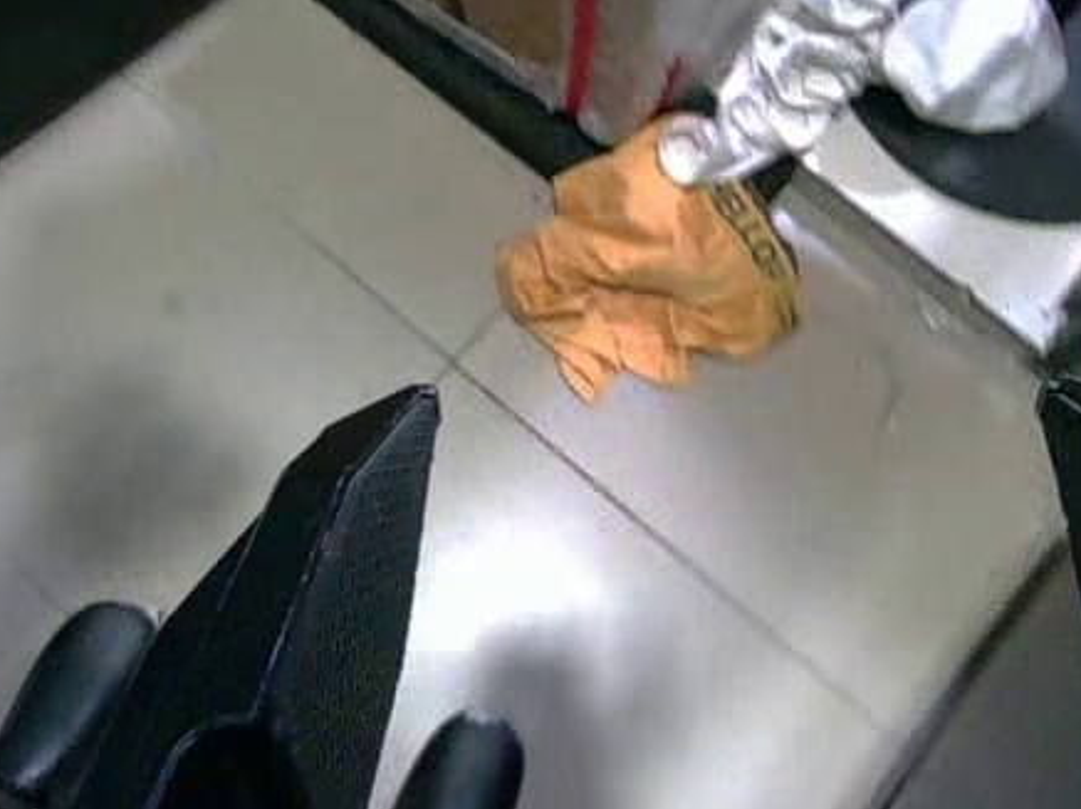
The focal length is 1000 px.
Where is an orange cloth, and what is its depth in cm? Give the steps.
Location: (649, 283)
Opposite edges: (532, 333), (764, 206)
Apparent span = sqrt((764 - 532)^2 + (333 - 206)^2) = 264 px
Physical span ≈ 19.8 cm
Distance = focal length * physical span / apparent span = 1000 * 19.8 / 264 = 75.0 cm
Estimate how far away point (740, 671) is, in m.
0.689
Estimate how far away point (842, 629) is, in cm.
70.7
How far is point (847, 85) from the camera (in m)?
0.768
